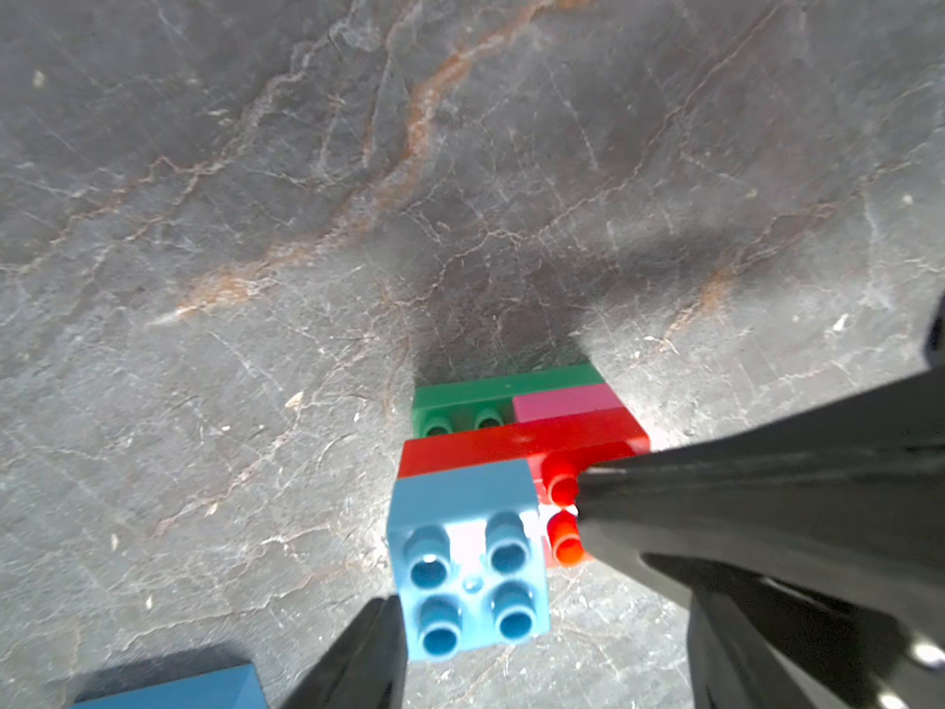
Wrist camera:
**Question:** From the wrist camera's point of view, how high or low is the short blue brick located at column 465, row 532 relative to the gripper's aim?
**Answer:** 1.1cm up

**Question:** What advance is still needed to bring the fingertips level with the short blue brick located at column 465, row 532?
**Answer:** 1.4cm

**Question:** Side offset from my fingertips to the short blue brick located at column 465, row 532?
**Answer:** 1.5cm to the left

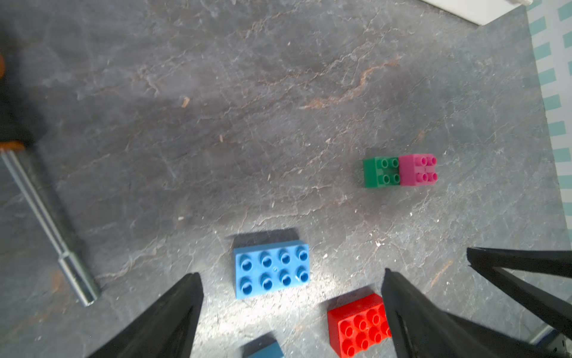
**Question:** What advance is still needed to bring the fingertips level with the screwdriver?
(a) 1.1cm (b) 2.7cm (c) 1.7cm
**Answer:** (b)

**Question:** Side offset from my fingertips to the long green brick located at column 380, row 167?
(a) 9.8cm to the left (b) 9.8cm to the right
**Answer:** (b)

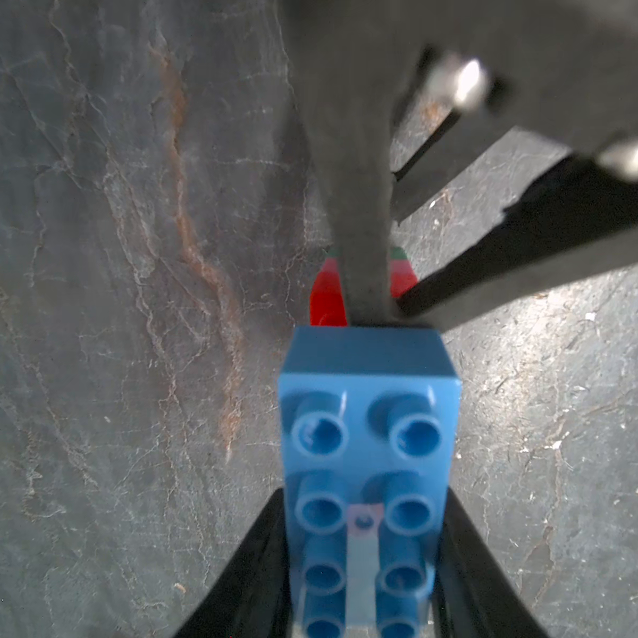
**Question:** Side offset from my fingertips to the short blue brick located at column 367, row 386?
**Answer:** 0.2cm to the right

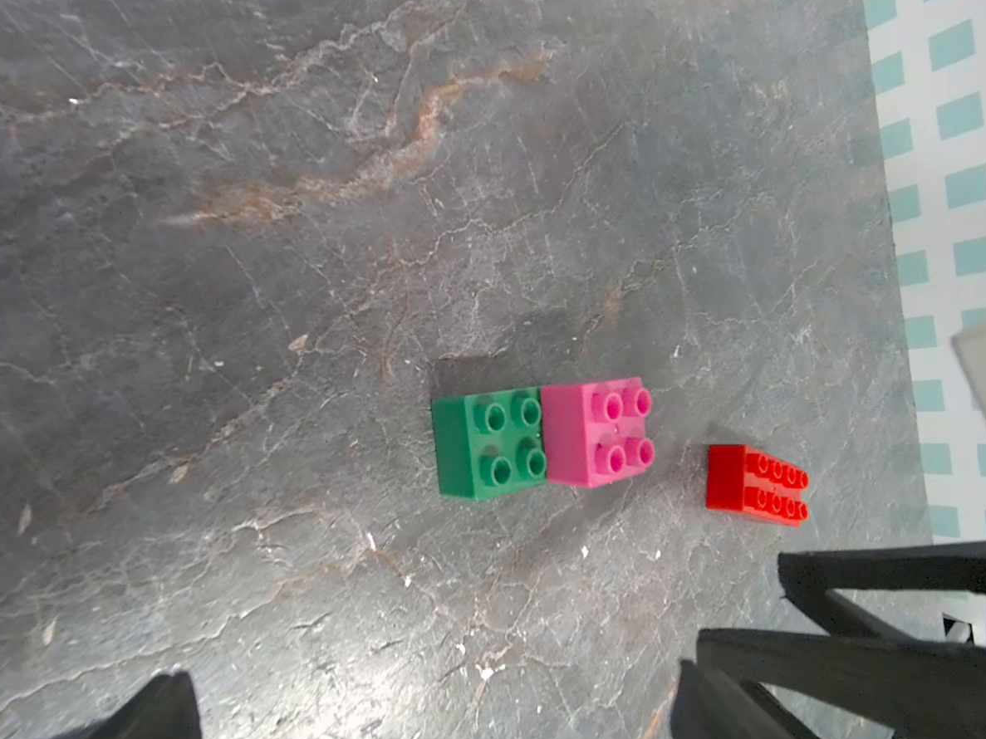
**Question:** Side offset from my fingertips to the green brick located at column 488, row 426?
(a) 2.0cm to the right (b) 2.0cm to the left
**Answer:** (a)

